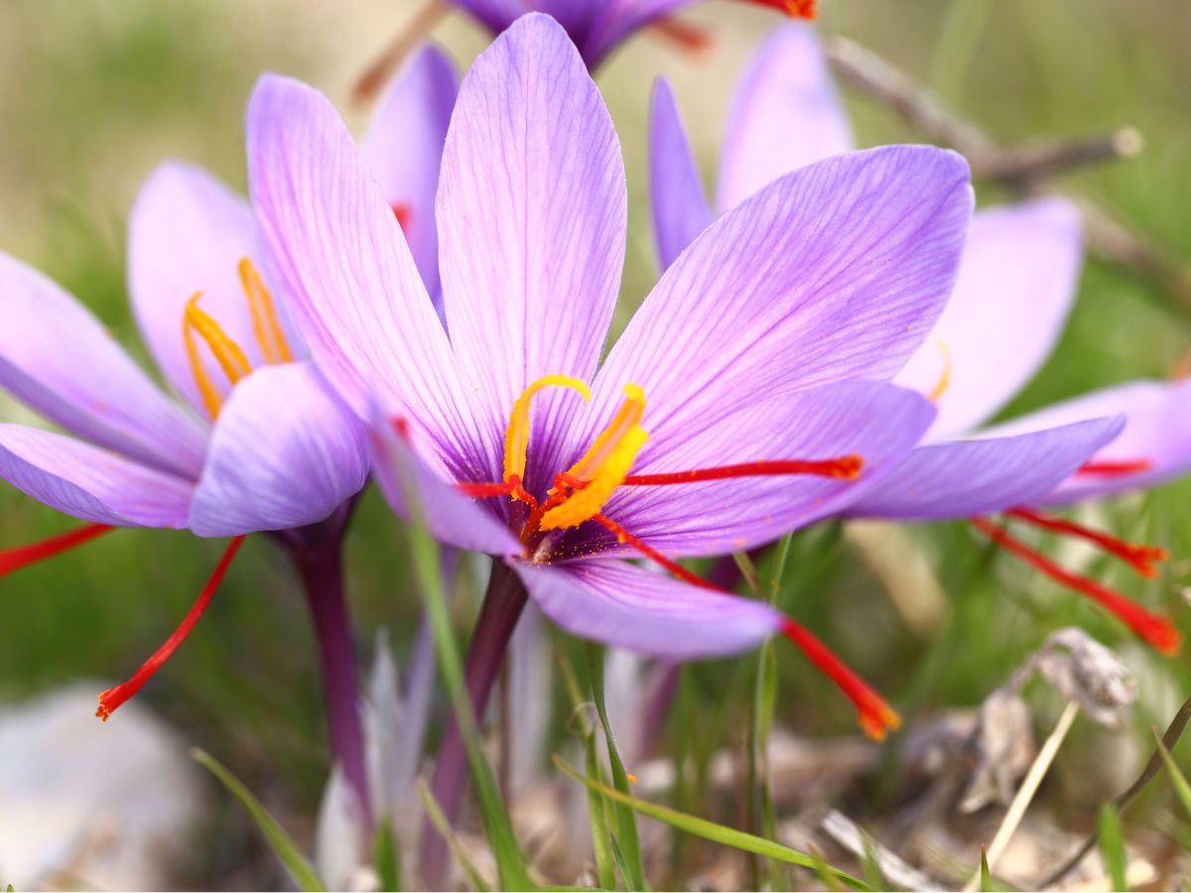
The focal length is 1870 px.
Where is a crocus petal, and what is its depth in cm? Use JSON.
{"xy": [530, 221], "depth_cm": 16.2}
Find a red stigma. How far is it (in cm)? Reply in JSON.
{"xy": [756, 470], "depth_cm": 15.2}
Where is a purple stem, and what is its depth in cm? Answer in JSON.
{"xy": [333, 644], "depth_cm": 18.2}
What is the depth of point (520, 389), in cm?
16.5
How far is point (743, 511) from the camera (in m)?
0.156
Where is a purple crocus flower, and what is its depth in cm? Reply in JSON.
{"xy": [965, 334], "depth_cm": 20.5}
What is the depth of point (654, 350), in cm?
16.3
